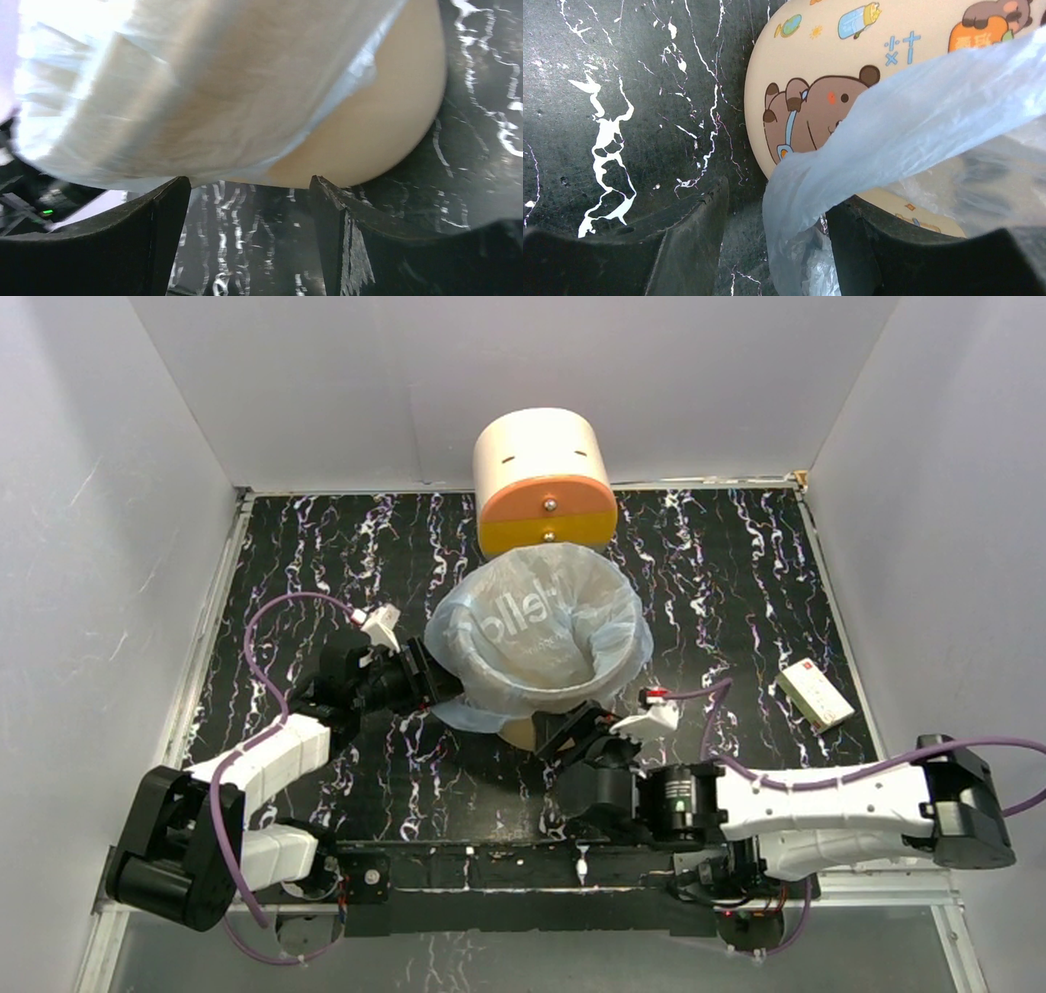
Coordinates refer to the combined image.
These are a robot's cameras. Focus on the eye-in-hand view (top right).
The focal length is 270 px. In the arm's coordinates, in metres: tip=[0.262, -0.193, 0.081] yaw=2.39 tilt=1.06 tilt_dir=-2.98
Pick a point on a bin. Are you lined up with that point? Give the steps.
Bin: pixel (819, 74)
Spot straight below the gripper: (704, 167)
Offset right in the picture ≈ 0.020 m
Offset up in the picture ≈ 0.059 m
Picture right, in the arm's axes = (cos(yaw), sin(yaw)) = (cos(2.39), sin(2.39)) = (-0.731, 0.683)
Picture up, in the arm's axes = (-sin(yaw), cos(yaw)) = (-0.683, -0.731)
Move = offset right · picture right + offset up · picture up = 0.020 · (-0.731, 0.683) + 0.059 · (-0.683, -0.731) = (-0.055, -0.029) m
Target = tip + move = (0.262, -0.193) + (-0.055, -0.029) = (0.207, -0.222) m
Length of the move = √((-0.055)² + (-0.029)²) = 0.062 m
Lined up (within 0.02 m)? 0.062 ≥ 0.02, so no
